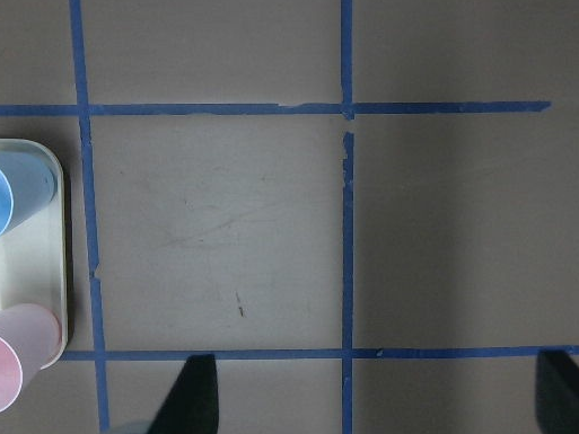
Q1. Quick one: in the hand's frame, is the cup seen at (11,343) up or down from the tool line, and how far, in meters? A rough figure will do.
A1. 0.11 m down

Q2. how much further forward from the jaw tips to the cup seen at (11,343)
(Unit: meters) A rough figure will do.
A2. 0.25 m

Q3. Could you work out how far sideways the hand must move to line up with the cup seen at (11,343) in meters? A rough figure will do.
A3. 0.28 m to the left

